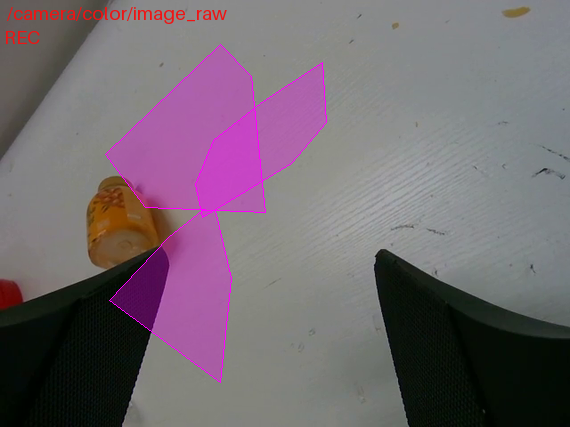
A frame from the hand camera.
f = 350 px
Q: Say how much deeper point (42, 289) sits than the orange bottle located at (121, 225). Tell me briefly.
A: Something like 0.19 meters.
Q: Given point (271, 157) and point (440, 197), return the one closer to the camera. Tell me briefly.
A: Going with point (440, 197).
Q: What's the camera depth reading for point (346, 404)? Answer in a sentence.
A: It's roughly 0.24 meters from the lens.
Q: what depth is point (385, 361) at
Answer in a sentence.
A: I'd estimate 0.23 meters.
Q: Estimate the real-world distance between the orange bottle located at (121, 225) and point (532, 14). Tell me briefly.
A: Around 0.35 meters.
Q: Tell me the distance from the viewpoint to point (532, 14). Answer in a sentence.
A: That's 0.21 meters.
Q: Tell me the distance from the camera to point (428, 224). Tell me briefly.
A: 0.23 meters or so.
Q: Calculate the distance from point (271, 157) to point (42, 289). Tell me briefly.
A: Best guess: 0.44 meters.
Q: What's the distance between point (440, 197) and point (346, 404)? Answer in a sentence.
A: The distance is about 0.15 meters.
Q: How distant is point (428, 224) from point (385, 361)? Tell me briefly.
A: 0.09 meters or so.
